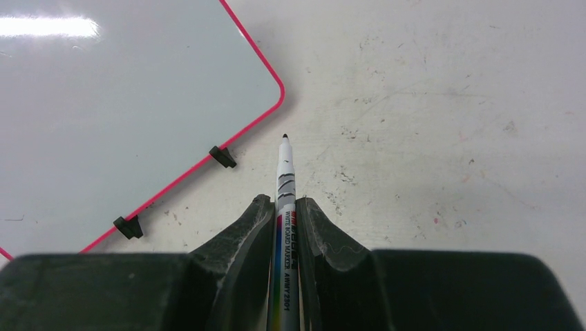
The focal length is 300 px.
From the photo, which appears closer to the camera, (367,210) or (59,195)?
(367,210)

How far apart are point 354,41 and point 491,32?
16.7 cm

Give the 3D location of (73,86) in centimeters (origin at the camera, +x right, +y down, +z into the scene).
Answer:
(-25.7, -9.3, 35.1)

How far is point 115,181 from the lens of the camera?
38.2 cm

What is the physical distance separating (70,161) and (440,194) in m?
0.437

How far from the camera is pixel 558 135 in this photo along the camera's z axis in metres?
0.297

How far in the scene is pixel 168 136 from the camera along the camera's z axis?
38.0cm

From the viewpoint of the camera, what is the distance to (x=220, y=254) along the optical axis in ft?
0.246

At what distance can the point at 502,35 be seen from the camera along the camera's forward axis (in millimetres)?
356

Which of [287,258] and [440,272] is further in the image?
[287,258]

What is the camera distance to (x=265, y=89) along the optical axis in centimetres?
38.6

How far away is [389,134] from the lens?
13.96 inches

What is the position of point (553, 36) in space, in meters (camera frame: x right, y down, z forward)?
(0.297, -0.145, 0.335)

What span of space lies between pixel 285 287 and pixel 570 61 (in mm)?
404

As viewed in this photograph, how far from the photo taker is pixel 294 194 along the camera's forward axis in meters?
0.139

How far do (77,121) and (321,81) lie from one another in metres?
0.313

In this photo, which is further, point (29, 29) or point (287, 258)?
point (29, 29)

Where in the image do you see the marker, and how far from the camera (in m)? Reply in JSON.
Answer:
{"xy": [284, 172], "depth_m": 0.151}
